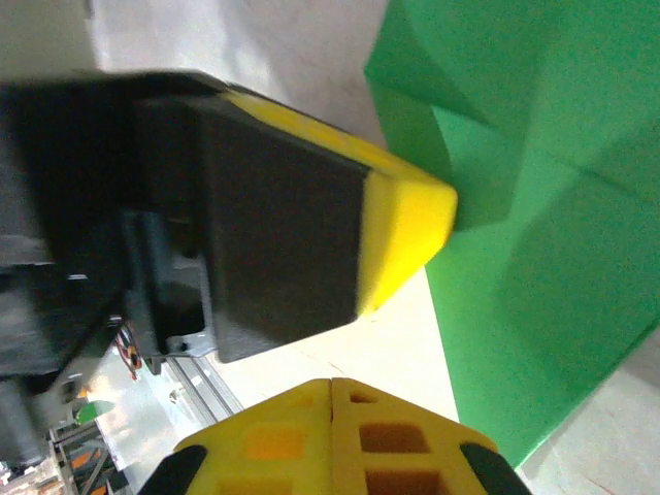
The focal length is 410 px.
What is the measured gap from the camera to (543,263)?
3.83 inches

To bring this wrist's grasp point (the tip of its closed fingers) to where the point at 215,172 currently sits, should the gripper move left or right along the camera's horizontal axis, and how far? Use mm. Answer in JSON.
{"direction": "left", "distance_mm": 22}

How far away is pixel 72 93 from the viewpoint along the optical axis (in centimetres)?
6.2

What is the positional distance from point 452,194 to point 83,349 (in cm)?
8.9

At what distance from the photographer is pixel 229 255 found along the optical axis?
0.273 ft

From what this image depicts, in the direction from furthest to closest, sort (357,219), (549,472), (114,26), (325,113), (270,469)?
(114,26) → (325,113) → (549,472) → (357,219) → (270,469)

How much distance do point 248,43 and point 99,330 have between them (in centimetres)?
12.8

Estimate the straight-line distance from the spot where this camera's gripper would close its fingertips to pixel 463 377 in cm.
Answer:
5.1

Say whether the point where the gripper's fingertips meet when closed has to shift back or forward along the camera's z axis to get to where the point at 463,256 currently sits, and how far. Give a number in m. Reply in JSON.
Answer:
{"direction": "forward", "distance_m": 0.021}

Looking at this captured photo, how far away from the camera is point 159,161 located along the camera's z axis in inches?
3.07

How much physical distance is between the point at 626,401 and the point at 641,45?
0.07 m

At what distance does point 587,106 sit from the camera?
8.3cm

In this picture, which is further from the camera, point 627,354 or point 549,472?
point 549,472

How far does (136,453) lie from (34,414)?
1.982ft

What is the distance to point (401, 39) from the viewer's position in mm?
111

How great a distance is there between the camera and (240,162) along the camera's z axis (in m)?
0.07

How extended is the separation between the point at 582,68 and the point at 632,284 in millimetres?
46

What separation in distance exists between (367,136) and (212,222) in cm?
6.8

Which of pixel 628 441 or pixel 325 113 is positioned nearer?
pixel 628 441

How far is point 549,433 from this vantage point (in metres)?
0.11

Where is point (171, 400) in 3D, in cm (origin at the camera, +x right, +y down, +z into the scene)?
(-14.0, 13.8, 36.6)

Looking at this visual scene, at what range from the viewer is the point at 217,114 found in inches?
2.81

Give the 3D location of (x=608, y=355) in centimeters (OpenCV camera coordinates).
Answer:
(6.5, 2.4, 9.1)

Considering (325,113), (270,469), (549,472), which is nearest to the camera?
(270,469)

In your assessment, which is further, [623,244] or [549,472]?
[549,472]

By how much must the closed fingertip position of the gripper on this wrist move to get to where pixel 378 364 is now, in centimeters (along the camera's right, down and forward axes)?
(1.8, 0.8, 5.7)

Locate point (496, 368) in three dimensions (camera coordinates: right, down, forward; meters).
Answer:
(0.048, 0.034, 0.114)
